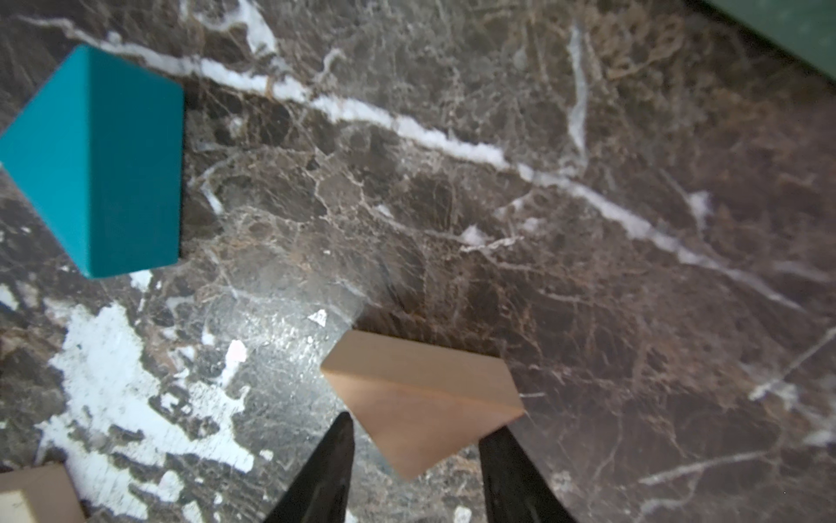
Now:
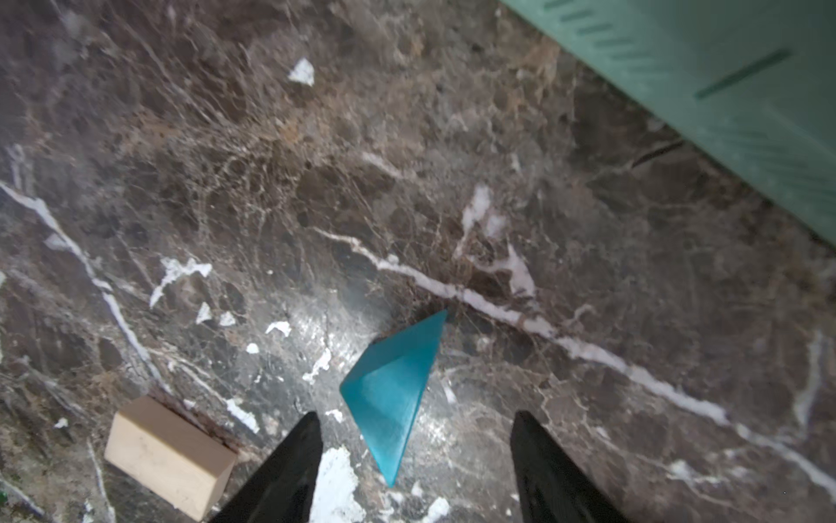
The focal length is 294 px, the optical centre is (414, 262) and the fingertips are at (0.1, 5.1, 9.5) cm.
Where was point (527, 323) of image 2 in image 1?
[277, 88]
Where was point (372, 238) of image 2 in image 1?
[85, 14]
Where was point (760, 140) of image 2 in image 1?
out of view
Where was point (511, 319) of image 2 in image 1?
[259, 87]
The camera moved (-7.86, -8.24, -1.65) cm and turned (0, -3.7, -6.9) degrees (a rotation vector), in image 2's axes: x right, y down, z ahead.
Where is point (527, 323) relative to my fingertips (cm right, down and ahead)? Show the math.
In image 1: (277, 88)
Lens distortion: small
Without the rotation = (277, 88) rotated by (0, 3.7, 6.9) degrees = (320, 79)
Shift in y = 79 - 323 = -244 px
Pixels from centre = 79 - 262 = -183 px
Depth = (focal length × move down - pixels from centre × move ahead) / shift = (294 × (-8.24) - (-183) × (-1.65)) / (-244) = (-2422.56 - 301.95) / (-244) = -2724.51 / (-244) = 11.2 cm
Right of the camera ≈ 4.3 cm
Down from the camera ≈ 2.1 cm
Offset = (right, down, depth) - fingertips = (4.3, 2.1, 11.2) - (0.1, 5.1, 9.5) = (4.2, -3.0, 1.7) cm
Between the fingers? no
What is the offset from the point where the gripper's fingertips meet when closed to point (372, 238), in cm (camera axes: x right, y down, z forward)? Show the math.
In image 1: (85, 14)
Lens distortion: small
Without the rotation = (85, 14) rotated by (0, 3.7, 6.9) degrees = (154, -5)
Shift in y = -5 - 238 = -243 px
Pixels from centre = -5 - 262 = -267 px
Depth = (focal length × move down - pixels from centre × move ahead) / shift = (294 × (-8.24) - (-267) × (-1.65)) / (-243) = (-2422.56 - 440.55) / (-243) = -2863.11 / (-243) = 11.8 cm
Right of the camera = (x - centre x) × depth / focal length = (372 - 414) × 11.8 / 294 = -1.7 cm
Down from the camera = (y - centre y) × depth / focal length = (238 - 262) × 11.8 / 294 = -1.0 cm
Offset = (right, down, depth) - fingertips = (-1.7, -1.0, 11.8) - (0.1, 5.1, 9.5) = (-1.8, -6.1, 2.3) cm
Between the fingers? no
